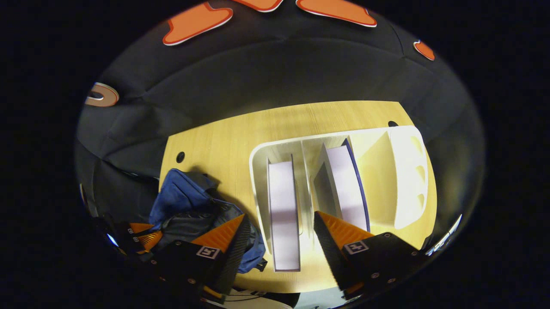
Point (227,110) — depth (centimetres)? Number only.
44.3
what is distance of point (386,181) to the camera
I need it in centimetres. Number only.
21.5
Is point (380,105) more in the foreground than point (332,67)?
no
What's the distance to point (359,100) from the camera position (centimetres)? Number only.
43.1
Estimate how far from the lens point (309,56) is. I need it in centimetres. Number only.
23.0
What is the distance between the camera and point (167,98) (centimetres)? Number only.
27.8
